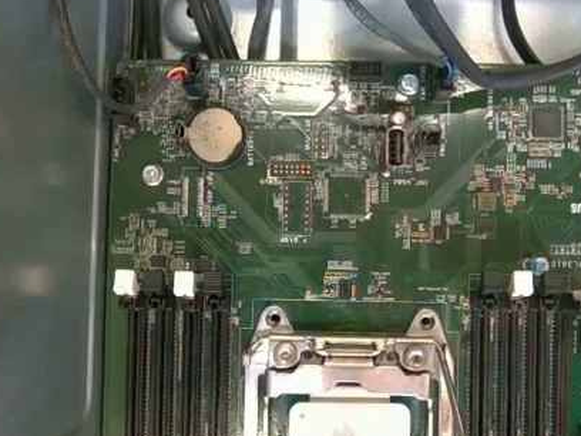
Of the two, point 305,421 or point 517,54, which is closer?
point 305,421

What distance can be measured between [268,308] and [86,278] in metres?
0.065

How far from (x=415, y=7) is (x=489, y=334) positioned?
0.113 meters

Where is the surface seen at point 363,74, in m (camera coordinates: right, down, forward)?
(0.027, -0.053, 0.212)

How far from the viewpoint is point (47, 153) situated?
0.572ft

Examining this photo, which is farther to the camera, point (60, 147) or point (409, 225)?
point (409, 225)

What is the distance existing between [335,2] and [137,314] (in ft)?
0.473

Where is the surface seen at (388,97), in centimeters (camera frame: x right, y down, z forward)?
(3.6, -4.5, 21.2)

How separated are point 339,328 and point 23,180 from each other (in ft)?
0.372

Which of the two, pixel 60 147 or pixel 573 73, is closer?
pixel 60 147

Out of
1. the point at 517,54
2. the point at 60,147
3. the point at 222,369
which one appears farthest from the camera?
the point at 517,54

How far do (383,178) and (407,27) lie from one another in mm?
65

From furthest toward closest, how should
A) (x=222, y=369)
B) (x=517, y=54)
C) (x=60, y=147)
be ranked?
(x=517, y=54) → (x=222, y=369) → (x=60, y=147)

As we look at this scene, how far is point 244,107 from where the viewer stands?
215 mm

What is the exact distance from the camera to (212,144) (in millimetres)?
208

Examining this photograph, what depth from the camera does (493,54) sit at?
22.5 cm

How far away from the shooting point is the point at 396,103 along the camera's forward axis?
0.695 ft

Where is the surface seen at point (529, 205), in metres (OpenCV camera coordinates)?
(0.088, -0.004, 0.204)

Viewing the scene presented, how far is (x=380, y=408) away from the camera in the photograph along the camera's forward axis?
0.629ft

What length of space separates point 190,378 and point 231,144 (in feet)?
0.282

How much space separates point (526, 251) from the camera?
0.665ft

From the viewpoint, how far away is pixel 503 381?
0.641 ft

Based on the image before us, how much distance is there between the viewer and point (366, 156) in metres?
0.210
